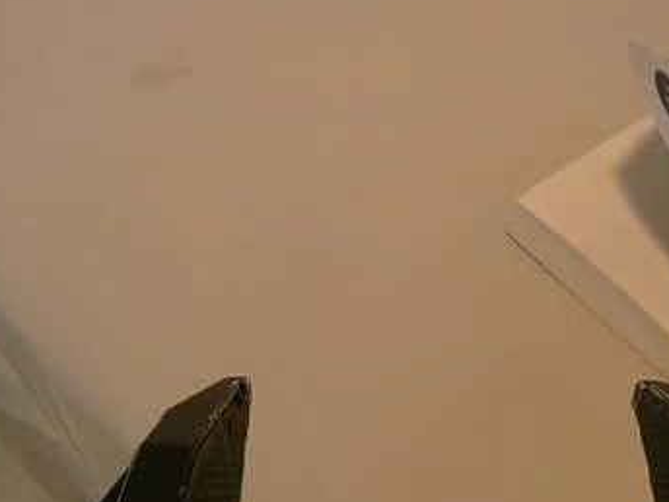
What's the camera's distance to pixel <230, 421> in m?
About 0.101 m from the camera.
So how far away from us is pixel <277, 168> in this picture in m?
Estimated at 0.336 m.
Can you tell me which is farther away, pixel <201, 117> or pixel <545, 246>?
The more distant is pixel <201, 117>.
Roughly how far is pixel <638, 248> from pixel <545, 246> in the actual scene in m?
Approximately 0.033 m.
